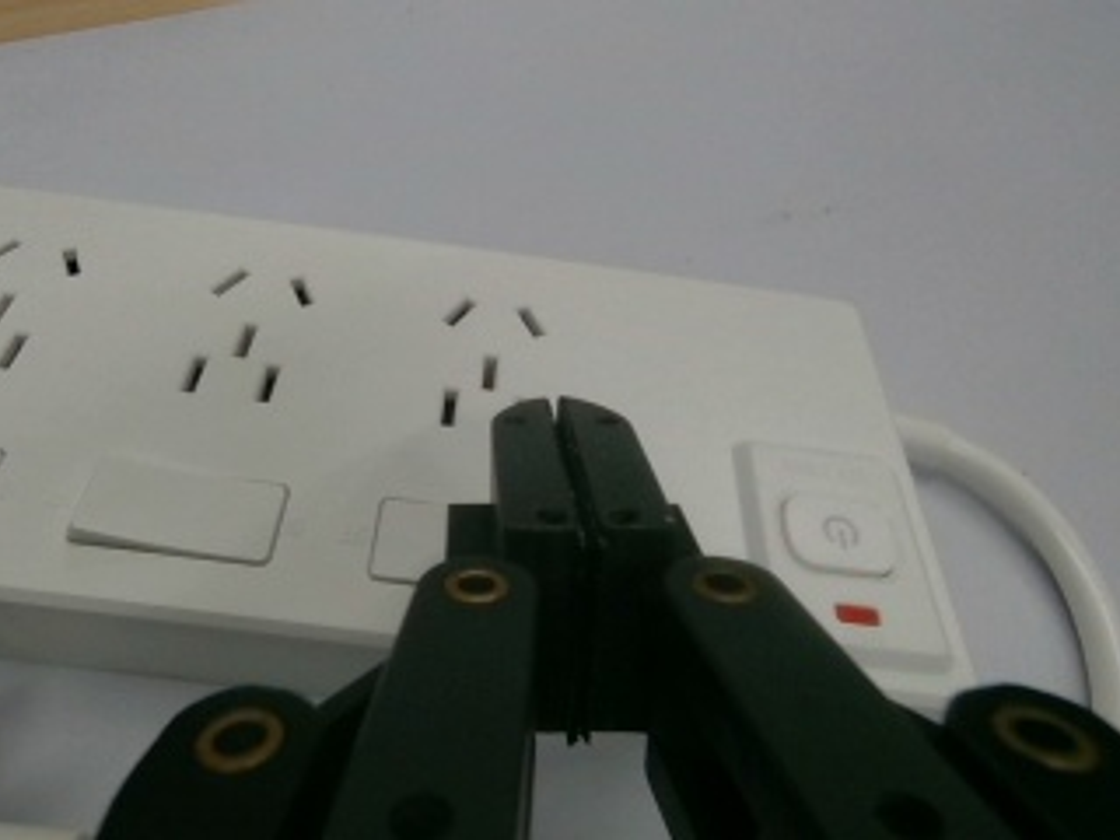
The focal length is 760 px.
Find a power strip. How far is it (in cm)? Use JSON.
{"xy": [113, 418], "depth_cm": 12.3}
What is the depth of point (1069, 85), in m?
0.288
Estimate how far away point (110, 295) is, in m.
0.139
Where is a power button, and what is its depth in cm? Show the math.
Location: (838, 533)
Opposite edges: (786, 529), (894, 540)
Apparent size = √((894 − 786)² + (540 − 529)²) = 109 px
Actual size ≈ 1.8 cm
Depth = focal length × actual size ÷ apparent size = 760 × 1.8 ÷ 109 = 12.6 cm
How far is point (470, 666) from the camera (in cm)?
6.1
